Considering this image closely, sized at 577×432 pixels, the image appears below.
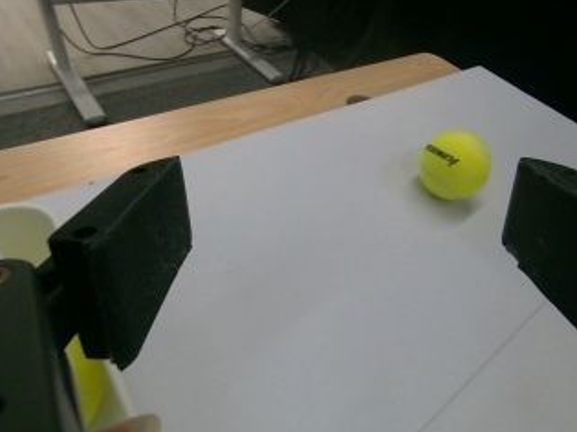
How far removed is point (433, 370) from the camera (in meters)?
0.261

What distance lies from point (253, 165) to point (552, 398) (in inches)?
11.91

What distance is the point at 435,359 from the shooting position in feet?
0.877

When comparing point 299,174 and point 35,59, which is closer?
point 299,174

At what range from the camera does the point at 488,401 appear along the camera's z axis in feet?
0.822

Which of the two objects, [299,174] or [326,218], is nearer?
[326,218]

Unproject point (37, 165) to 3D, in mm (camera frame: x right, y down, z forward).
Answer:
(-227, -46, 380)

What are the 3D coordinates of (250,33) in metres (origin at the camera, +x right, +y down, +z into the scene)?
(-0.205, -0.995, 2.185)

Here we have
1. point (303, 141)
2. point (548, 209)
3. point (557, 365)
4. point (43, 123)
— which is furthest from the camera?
point (43, 123)

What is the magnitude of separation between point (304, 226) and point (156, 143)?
19.2cm

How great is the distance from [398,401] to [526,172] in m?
0.203

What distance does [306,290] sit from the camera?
29.3 centimetres

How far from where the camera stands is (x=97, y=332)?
0.074 metres

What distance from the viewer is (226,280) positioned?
11.42 inches

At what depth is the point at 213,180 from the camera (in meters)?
0.361

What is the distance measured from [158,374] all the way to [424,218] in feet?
0.830

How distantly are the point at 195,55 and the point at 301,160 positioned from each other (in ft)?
5.855

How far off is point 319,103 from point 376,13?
3.967ft

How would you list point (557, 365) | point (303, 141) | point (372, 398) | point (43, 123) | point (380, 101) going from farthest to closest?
1. point (43, 123)
2. point (380, 101)
3. point (303, 141)
4. point (557, 365)
5. point (372, 398)

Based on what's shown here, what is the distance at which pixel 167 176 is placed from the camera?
9.2cm

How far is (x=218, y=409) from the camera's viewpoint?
0.230m

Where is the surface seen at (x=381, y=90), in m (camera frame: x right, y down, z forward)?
(0.138, -0.185, 0.574)

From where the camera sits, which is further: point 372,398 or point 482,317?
point 482,317
